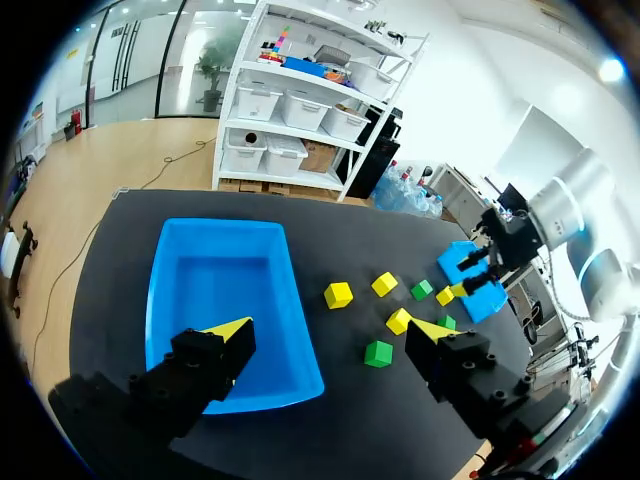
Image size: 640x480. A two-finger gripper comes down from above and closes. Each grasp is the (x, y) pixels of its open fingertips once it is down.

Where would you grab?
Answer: [[327, 279], [342, 318]]

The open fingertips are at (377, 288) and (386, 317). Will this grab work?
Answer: No

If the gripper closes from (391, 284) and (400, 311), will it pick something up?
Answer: No

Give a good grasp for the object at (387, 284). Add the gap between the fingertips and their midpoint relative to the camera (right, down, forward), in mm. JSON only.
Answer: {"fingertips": [[373, 276], [390, 297]], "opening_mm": 51, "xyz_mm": [97, 80, 381]}

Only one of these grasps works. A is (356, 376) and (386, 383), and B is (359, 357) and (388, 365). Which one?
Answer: B

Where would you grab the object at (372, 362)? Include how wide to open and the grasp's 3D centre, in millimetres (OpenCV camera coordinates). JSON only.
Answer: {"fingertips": [[370, 373], [375, 338]], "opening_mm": 59, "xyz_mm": [65, 166, 279]}

